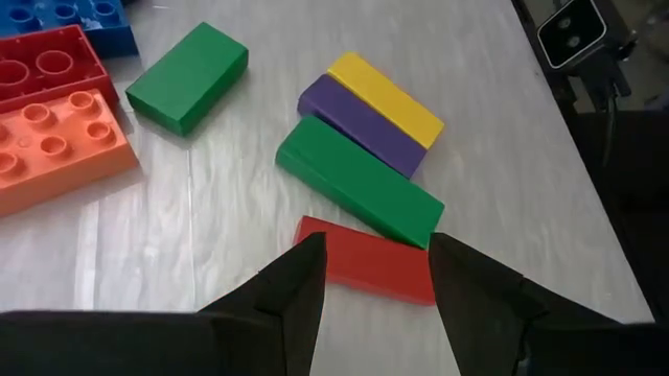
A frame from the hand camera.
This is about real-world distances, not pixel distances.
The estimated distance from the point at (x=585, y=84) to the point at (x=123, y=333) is 32.6 centimeters.
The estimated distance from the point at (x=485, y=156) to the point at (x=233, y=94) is 16.5 centimeters.
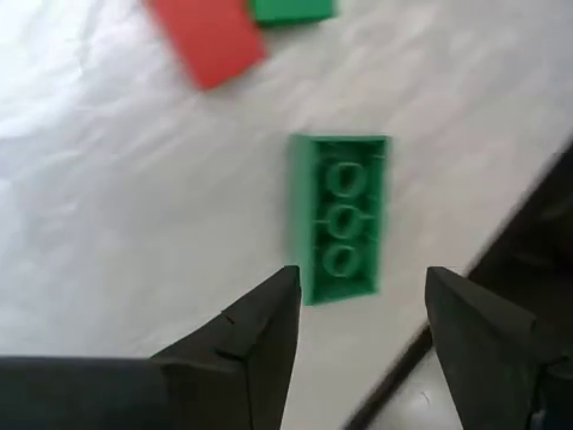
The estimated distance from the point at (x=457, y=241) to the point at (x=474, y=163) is 4.2 centimeters.
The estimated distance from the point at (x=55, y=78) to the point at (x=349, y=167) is 9.8 centimeters.
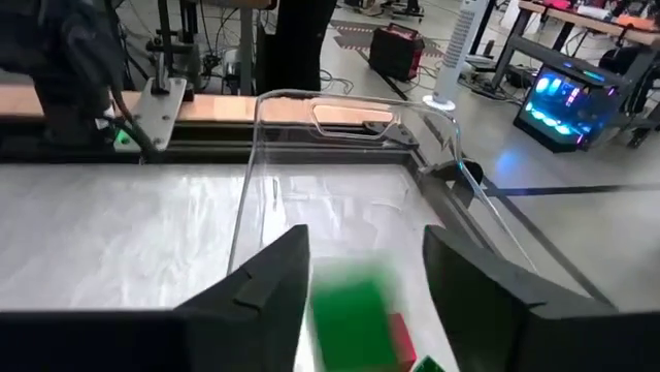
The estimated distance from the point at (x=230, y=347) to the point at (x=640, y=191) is 337.9 centimeters.
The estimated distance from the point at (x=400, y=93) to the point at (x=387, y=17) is 229.3 centimeters.
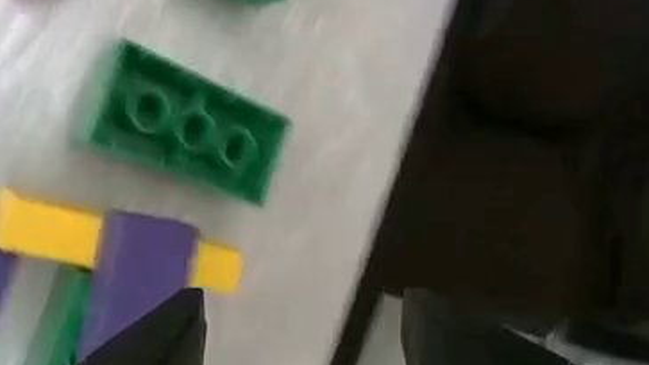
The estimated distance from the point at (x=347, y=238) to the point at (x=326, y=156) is 4.0 centimeters.
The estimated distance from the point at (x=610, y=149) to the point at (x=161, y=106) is 64.8 centimeters.
